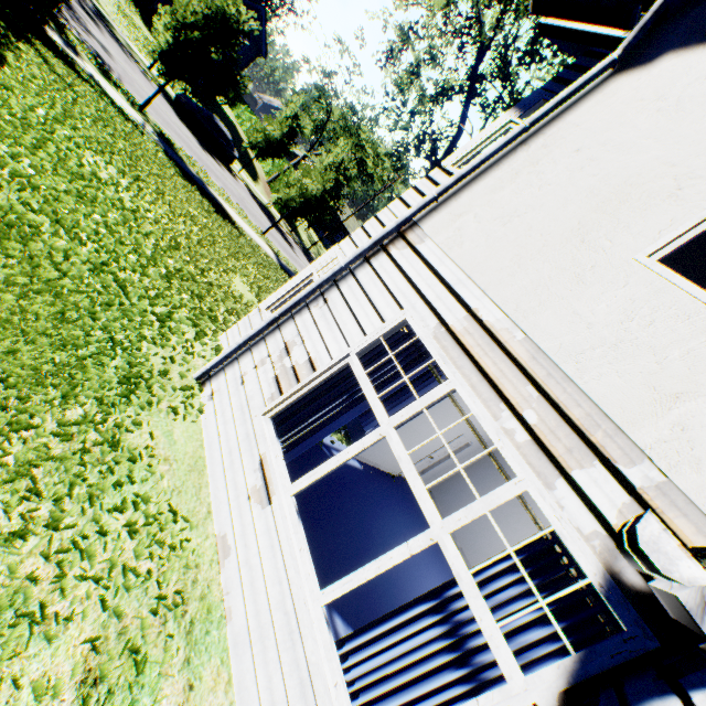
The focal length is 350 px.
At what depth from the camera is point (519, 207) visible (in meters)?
3.53

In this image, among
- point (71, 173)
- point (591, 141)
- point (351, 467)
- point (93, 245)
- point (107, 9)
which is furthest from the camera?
point (107, 9)

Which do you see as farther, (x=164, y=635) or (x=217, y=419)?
(x=217, y=419)

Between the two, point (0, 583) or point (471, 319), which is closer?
point (0, 583)

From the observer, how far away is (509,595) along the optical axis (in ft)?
8.02

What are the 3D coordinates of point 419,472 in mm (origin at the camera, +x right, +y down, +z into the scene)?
(2074, 3719, 10969)

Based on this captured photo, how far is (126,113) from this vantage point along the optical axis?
13688mm

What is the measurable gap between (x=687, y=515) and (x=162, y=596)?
3.57m

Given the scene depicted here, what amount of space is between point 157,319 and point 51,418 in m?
2.17

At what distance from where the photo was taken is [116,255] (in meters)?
5.20

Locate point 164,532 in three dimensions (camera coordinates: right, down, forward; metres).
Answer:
(-1.63, 1.55, 3.06)

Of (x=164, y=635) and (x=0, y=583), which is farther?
(x=164, y=635)

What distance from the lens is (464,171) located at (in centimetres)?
395

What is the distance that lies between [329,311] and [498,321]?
6.23 ft

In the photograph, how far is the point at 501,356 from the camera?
9.70ft

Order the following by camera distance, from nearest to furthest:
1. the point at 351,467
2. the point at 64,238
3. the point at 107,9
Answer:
the point at 64,238, the point at 351,467, the point at 107,9

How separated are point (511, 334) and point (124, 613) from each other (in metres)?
3.57

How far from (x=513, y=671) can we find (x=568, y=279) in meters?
2.79

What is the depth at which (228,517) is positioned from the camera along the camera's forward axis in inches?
140

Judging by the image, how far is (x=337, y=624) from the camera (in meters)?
4.26

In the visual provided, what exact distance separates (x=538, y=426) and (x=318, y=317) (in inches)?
102

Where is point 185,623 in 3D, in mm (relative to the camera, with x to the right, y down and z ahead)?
(-1312, 2126, 2771)

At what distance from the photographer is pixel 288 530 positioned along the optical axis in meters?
3.17
